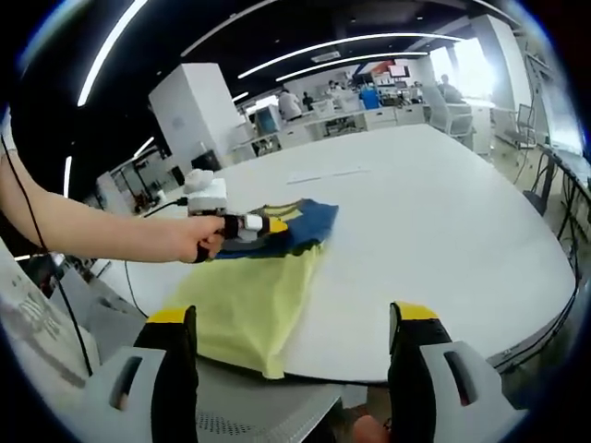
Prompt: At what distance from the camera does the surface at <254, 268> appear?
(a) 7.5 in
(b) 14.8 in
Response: b

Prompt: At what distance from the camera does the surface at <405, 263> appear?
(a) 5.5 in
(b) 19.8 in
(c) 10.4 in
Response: c

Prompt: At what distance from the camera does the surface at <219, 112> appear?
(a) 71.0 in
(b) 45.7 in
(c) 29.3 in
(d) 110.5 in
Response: d

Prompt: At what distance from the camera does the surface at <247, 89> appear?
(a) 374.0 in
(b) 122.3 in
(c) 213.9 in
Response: c

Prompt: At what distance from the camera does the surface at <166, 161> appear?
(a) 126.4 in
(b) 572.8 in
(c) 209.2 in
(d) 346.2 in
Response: a

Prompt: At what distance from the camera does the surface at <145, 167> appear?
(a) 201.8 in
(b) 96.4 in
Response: a

